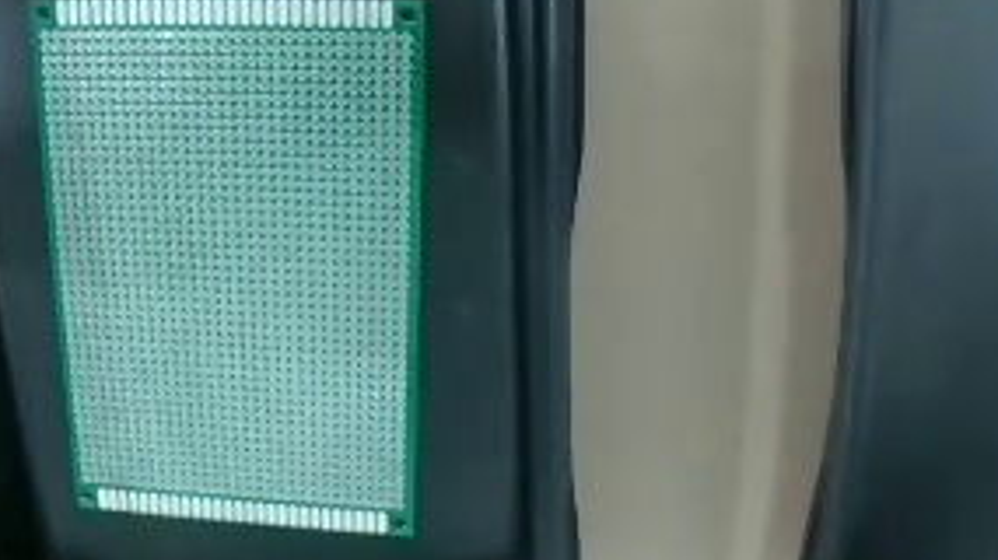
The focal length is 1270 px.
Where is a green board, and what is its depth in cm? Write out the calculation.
Location: (232, 141)
Endpoints: (54, 266), (418, 266)
Size in the image = 418 - 54 = 364 px
Physical size ≈ 7.8 cm
Depth = focal length * physical size / size in the image = 1270 * 7.8 / 364 = 27.2 cm
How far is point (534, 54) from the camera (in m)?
0.205
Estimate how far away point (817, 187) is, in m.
0.234
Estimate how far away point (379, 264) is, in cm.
25.6
